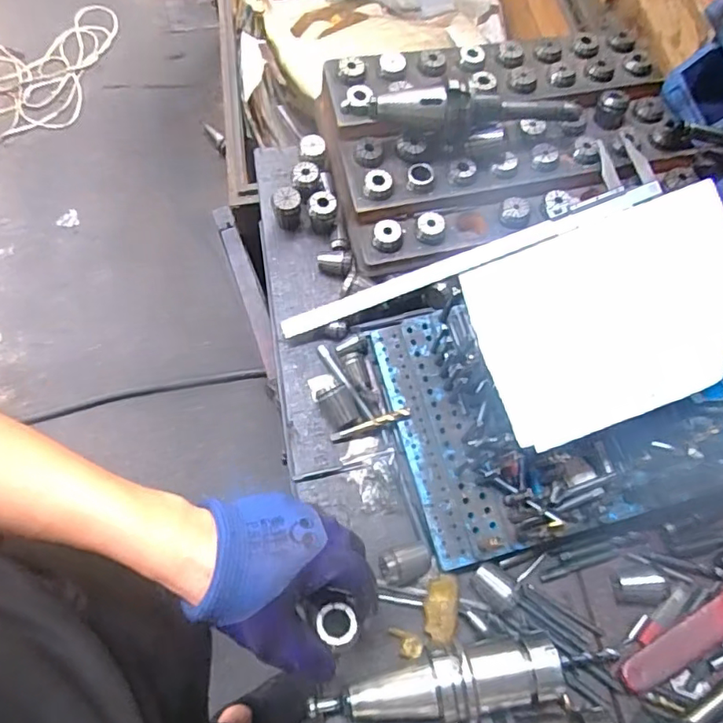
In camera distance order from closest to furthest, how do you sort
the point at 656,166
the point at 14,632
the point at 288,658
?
the point at 14,632 → the point at 288,658 → the point at 656,166

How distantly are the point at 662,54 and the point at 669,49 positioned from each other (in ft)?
0.045

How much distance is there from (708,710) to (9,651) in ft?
1.653

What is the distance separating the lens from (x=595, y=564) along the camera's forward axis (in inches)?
19.29

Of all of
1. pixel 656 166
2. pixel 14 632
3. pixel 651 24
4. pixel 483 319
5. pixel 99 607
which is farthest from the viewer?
pixel 651 24

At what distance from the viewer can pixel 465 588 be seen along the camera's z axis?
47.9 centimetres

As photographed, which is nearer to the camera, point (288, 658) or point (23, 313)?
point (288, 658)

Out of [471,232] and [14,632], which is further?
[471,232]

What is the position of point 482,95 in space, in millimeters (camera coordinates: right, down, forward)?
(119, -261, 537)

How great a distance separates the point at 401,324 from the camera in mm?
545

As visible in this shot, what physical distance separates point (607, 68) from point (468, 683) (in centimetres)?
61.6

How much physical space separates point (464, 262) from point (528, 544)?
0.267 meters

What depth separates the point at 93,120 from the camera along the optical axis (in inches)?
62.61

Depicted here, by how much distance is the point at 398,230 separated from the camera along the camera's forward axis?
0.551m

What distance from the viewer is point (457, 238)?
561 millimetres

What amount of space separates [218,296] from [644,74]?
1087 mm

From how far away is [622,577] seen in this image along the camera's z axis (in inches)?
18.68

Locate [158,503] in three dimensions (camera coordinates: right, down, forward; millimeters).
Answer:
(-129, 90, 347)

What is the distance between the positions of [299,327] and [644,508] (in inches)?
13.75

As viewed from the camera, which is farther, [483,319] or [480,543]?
[483,319]

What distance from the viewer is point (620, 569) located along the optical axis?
0.486 metres

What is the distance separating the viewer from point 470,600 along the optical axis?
472mm

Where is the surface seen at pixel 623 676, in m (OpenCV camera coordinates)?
(0.213, 0.256, 0.445)
